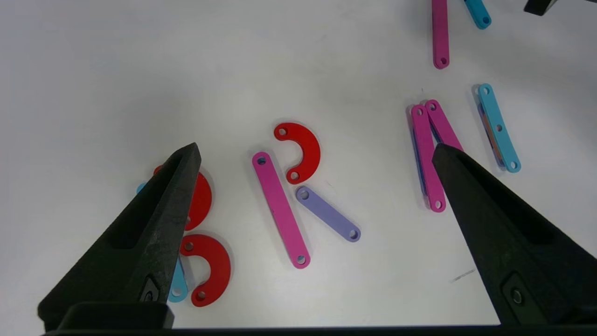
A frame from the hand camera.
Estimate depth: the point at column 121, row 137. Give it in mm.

308 mm, roughly.

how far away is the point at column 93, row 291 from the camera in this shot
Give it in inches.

Roughly 2.5 in from the viewpoint.

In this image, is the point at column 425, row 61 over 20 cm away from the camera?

yes

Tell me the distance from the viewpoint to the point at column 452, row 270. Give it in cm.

About 35.8 cm from the camera.

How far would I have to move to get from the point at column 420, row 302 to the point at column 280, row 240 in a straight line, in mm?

I'd say 181 mm.

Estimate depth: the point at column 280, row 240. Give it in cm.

It's roughly 32.5 cm from the lens.

